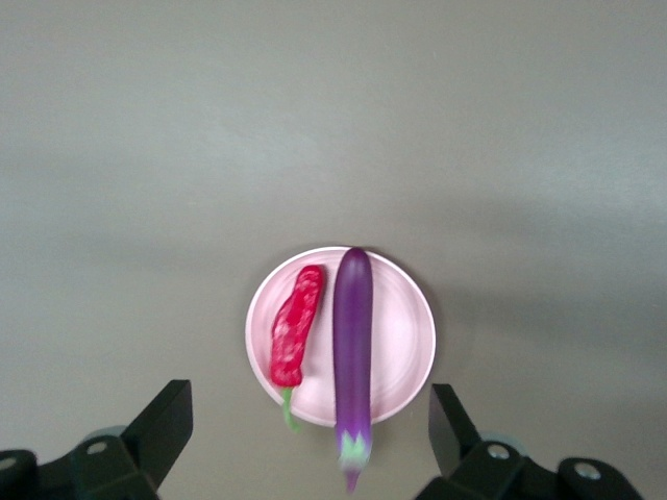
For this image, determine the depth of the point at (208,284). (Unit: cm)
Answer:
It's about 45 centimeters away.
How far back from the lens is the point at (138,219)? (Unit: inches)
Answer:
About 18 inches from the camera.
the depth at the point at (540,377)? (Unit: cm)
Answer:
43 centimeters or so.
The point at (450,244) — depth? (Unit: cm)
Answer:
It's 41 centimeters away.
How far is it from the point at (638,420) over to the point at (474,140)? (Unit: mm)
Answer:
About 340 millimeters, straight-line.
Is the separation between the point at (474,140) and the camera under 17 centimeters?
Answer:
No.
